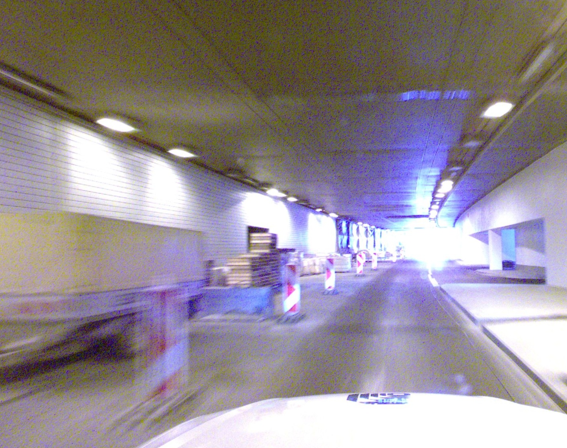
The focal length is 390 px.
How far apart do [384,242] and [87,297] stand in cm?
6102

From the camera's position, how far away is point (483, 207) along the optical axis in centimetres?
2162

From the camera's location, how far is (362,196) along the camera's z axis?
22.0 metres

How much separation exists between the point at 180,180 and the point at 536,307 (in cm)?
1082

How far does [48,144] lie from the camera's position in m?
8.96

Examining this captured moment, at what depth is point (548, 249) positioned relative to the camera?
1104cm

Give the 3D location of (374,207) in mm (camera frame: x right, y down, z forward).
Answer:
(6734, -1239, 27665)

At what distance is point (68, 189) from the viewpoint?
9335 millimetres

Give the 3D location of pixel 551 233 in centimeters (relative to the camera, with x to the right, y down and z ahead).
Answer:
(852, 26, 1080)

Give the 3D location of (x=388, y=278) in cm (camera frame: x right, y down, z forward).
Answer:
(522, 263, 1834)

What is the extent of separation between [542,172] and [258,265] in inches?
396

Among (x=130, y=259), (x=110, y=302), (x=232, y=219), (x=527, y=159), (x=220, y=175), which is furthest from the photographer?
(x=232, y=219)

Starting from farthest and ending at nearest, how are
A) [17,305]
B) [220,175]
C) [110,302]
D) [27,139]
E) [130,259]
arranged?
[220,175] → [27,139] → [130,259] → [110,302] → [17,305]

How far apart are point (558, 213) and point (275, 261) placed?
9.95m

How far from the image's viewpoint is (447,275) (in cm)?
1923

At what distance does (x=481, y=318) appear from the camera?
676 centimetres

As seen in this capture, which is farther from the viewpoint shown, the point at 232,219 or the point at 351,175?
the point at 232,219

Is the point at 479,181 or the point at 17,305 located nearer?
the point at 17,305

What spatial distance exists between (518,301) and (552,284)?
4.05 meters

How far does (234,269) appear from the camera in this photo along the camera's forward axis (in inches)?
504

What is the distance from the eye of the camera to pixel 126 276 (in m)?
5.63

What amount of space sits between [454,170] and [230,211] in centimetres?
898

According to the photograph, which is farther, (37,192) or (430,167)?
(430,167)
